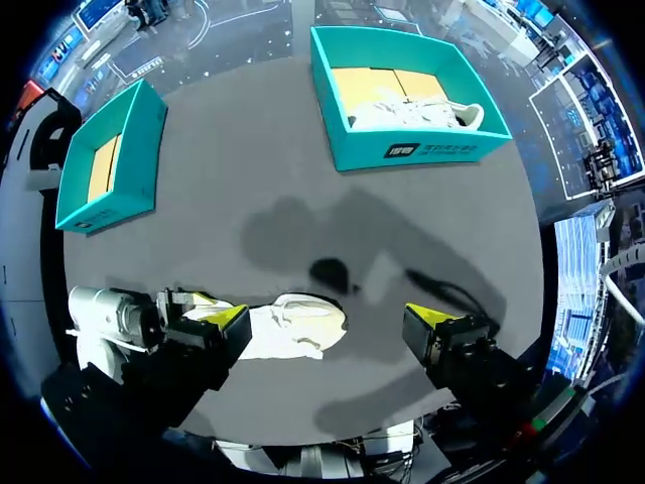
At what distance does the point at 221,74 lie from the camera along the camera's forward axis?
0.408m

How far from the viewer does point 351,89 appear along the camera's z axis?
1.361 feet

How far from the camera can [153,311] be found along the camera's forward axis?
0.880 ft

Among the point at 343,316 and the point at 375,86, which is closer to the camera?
the point at 343,316

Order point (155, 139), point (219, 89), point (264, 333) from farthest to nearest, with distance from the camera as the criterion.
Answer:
1. point (219, 89)
2. point (155, 139)
3. point (264, 333)

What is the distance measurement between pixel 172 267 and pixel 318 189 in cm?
33.9

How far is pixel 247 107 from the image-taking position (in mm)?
400

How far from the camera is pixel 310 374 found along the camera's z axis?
346 mm

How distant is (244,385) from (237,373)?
0.105 feet

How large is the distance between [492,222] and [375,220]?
0.315 meters

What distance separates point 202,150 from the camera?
0.383m

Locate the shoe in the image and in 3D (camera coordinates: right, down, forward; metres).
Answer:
[293,327], at (-0.051, 0.146, 0.305)

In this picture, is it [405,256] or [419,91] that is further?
[419,91]

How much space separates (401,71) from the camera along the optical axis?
1.423 feet

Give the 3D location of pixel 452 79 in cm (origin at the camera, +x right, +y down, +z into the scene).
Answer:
(33.3, -40.9, 38.7)

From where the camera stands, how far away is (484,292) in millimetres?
387

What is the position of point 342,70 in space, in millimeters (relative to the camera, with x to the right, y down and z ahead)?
(38, -405, 421)

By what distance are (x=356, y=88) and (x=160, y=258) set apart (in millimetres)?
580
